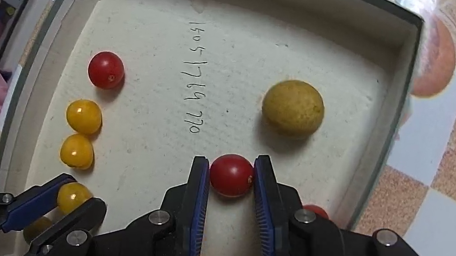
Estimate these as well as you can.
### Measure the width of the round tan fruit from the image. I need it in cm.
2.7 centimeters

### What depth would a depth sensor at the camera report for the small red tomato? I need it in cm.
11.5 centimeters

